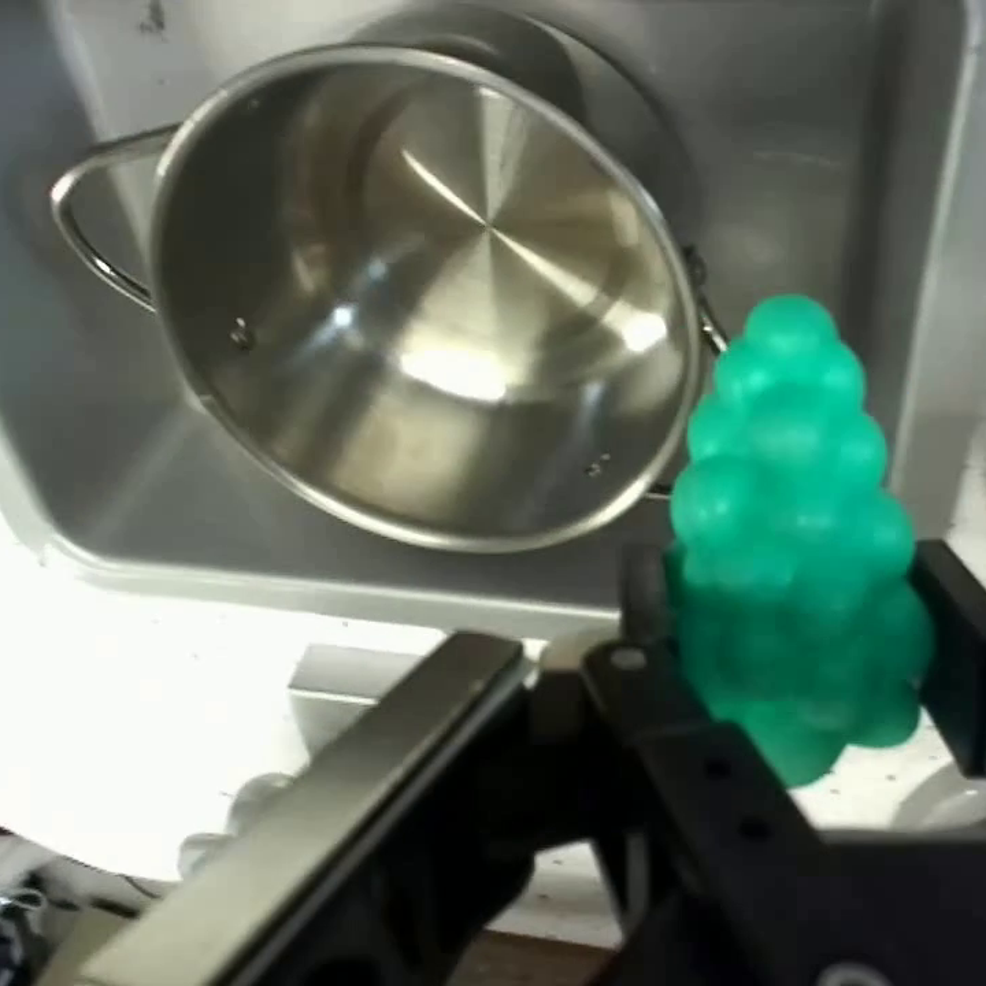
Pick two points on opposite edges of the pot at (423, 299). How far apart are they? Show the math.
Real size ≈ 13.2 cm
Edge pixels: (234, 435), (640, 94)
Size in pixels = √((640 − 234)² + (435 − 94)²) = 530 px
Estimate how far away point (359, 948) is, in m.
0.083
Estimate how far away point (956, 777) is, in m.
0.290
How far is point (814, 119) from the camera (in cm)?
23.9
